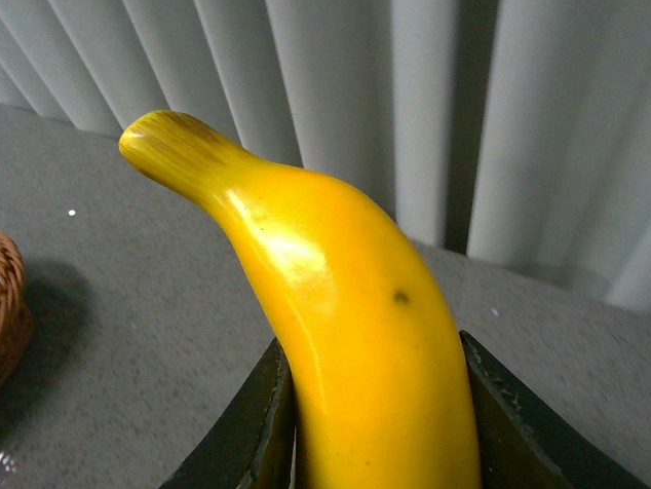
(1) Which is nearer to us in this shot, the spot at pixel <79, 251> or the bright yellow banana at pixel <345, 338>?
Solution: The bright yellow banana at pixel <345, 338>
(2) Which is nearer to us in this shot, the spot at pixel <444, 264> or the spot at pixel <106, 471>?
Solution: The spot at pixel <106, 471>
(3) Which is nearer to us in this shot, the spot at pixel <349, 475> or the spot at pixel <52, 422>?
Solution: The spot at pixel <349, 475>
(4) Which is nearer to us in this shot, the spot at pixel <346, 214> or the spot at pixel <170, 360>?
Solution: The spot at pixel <346, 214>
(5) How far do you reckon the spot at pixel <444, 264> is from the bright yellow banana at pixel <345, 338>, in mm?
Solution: 311 mm
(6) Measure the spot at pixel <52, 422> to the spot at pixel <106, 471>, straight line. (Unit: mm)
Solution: 69 mm
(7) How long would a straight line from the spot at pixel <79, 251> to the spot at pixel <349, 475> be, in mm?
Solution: 476 mm
